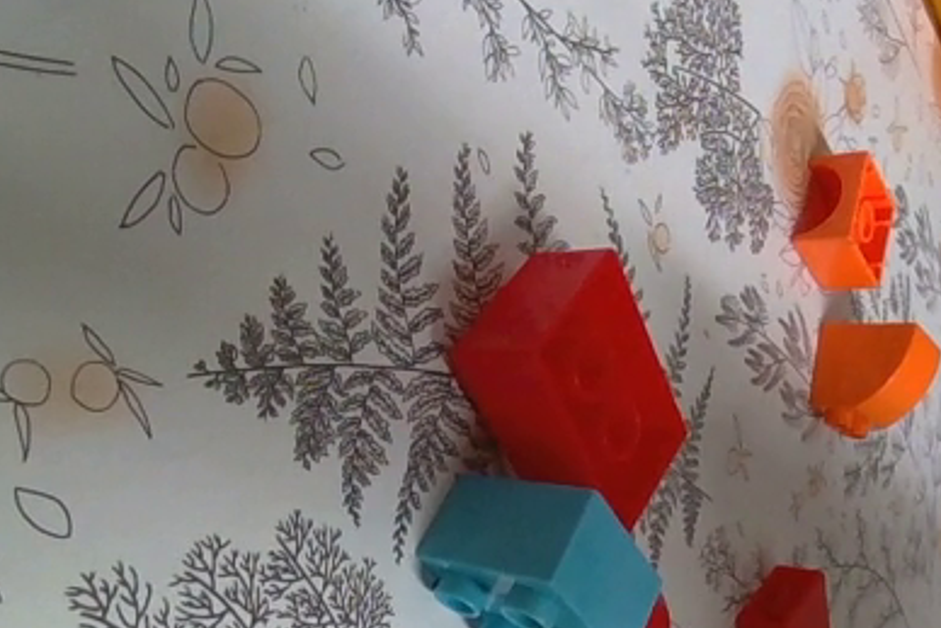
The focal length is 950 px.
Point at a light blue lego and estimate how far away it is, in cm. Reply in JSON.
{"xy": [532, 563], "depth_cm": 15.8}
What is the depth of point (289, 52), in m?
0.14
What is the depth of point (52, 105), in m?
0.12
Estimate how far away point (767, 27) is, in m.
0.27
